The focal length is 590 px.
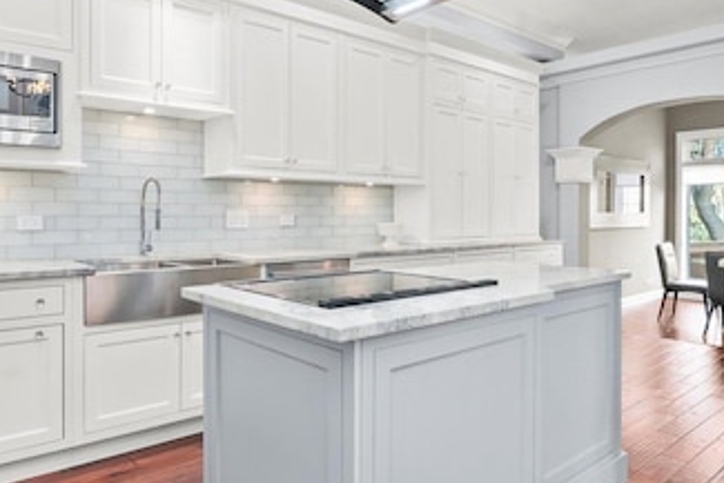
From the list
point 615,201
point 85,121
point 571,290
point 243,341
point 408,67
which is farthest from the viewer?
point 615,201

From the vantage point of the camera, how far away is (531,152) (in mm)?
6090

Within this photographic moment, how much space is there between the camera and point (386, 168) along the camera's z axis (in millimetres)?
4653

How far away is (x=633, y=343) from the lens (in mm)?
5707

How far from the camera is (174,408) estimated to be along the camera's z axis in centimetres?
312

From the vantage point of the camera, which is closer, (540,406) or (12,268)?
(540,406)

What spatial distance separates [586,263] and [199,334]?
5.34 m

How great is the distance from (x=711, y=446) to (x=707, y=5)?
395 cm

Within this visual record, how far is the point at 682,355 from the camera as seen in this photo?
17.2 feet

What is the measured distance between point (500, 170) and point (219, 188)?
2912 millimetres

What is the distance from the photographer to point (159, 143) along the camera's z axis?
3621mm

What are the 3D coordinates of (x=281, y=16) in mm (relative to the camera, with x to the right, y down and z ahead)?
(-550, -1539, 3872)

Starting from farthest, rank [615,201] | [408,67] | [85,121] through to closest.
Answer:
[615,201] > [408,67] > [85,121]

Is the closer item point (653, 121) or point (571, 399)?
point (571, 399)

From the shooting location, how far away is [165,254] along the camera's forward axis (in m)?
3.61

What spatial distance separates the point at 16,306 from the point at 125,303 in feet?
1.57

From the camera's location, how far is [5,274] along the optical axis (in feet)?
8.29

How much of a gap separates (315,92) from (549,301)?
2.53 meters

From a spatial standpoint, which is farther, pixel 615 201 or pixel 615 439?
pixel 615 201

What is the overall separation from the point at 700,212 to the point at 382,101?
7273 mm

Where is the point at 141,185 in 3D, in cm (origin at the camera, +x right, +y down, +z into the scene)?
(-136, -35, 355)

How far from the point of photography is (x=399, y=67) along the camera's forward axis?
15.5ft

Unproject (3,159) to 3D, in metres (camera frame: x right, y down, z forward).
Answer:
(-1.75, -0.41, 2.77)
